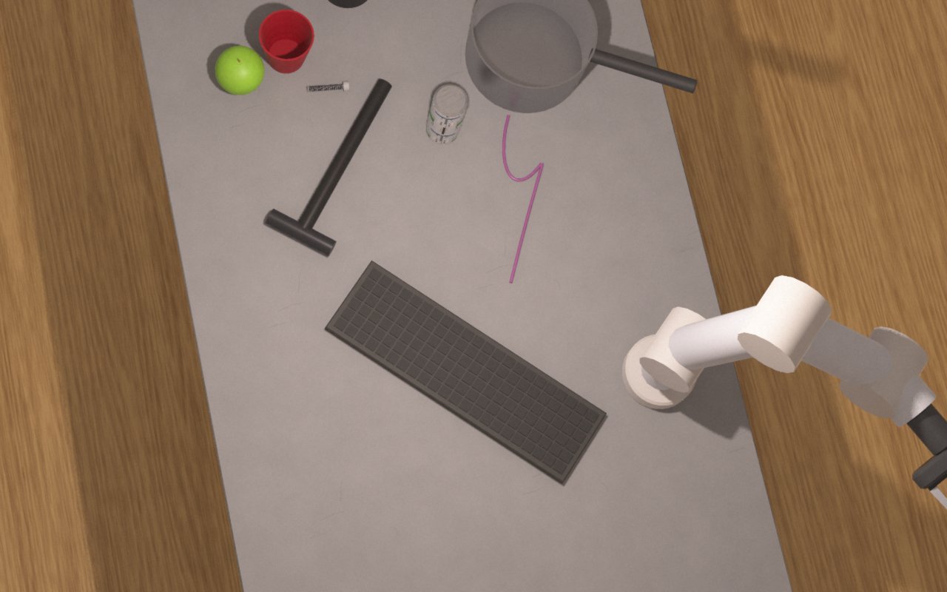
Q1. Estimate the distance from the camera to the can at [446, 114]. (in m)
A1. 2.80

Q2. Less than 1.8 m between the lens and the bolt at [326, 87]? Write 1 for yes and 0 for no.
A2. 0

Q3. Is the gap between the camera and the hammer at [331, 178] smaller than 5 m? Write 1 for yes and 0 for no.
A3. 1

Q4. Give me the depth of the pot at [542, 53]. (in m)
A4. 2.99

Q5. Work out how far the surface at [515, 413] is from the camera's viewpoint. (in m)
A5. 2.81

